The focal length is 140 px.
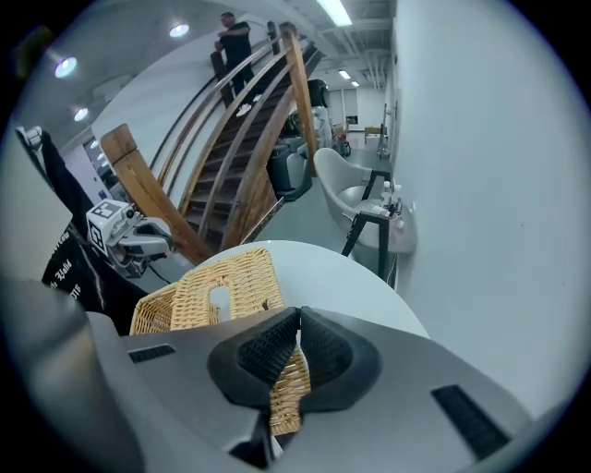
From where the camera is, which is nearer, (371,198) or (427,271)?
(427,271)

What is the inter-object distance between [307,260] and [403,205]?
84.0 cm

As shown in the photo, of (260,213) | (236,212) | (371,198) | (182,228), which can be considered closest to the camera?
(182,228)

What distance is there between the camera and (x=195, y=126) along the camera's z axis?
5.157 feet

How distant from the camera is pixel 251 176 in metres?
1.293

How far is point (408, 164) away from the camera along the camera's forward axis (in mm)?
942

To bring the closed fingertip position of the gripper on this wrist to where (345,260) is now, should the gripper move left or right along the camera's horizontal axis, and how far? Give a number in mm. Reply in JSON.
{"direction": "right", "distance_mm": 88}

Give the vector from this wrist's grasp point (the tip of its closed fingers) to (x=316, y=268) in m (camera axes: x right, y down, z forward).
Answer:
(0.037, 0.000, 0.137)

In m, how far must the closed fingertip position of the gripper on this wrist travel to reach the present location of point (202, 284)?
0.145

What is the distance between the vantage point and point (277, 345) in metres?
0.075

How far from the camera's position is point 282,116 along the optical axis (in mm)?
1389

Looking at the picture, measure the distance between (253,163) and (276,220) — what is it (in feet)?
2.277

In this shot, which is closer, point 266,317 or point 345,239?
point 266,317

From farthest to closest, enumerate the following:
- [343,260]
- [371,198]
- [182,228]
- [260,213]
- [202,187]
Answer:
1. [202,187]
2. [260,213]
3. [371,198]
4. [182,228]
5. [343,260]

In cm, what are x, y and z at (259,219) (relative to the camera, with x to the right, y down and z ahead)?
(-44.7, -20.9, 152.5)

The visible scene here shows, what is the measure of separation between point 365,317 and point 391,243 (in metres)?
0.555

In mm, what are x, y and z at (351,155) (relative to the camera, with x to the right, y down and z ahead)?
(1212, -1918, 2884)

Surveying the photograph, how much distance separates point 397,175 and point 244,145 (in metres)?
1.845

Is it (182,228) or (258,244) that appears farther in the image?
(182,228)

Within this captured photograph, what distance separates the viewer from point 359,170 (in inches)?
30.48

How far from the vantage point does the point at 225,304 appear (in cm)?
22.9

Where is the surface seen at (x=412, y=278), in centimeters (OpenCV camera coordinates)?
(55.1, 19.7, 56.3)

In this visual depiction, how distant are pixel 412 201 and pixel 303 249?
95.3 centimetres

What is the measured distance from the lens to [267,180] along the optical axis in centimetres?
149.4

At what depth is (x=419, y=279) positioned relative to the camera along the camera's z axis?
0.484 m

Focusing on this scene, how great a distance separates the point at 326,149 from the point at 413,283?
0.789 metres

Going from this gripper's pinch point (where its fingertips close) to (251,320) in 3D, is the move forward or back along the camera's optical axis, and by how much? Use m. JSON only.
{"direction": "back", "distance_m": 0.031}
